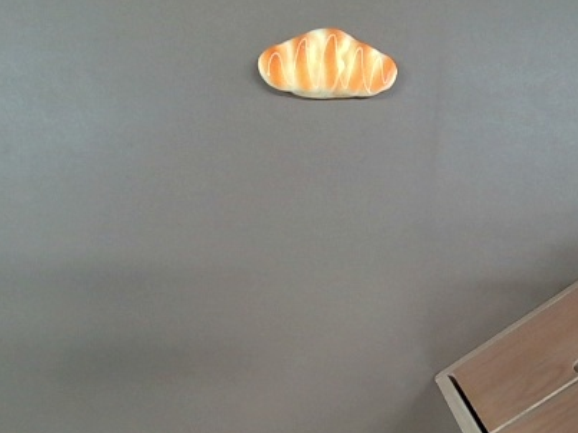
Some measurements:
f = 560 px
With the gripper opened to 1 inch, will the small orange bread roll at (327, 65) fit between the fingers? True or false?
false
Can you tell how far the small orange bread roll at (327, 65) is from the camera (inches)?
From the viewpoint of this photo, the small orange bread roll at (327, 65) is 21.4 inches away.
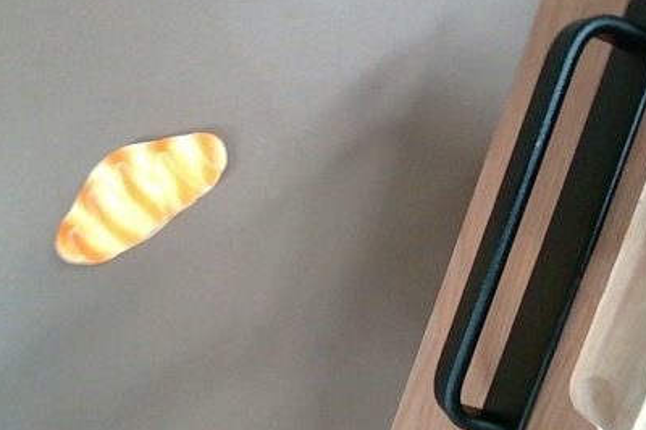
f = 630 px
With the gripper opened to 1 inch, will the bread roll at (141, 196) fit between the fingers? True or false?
false
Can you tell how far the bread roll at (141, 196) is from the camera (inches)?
From the viewpoint of this photo, the bread roll at (141, 196) is 17.7 inches away.
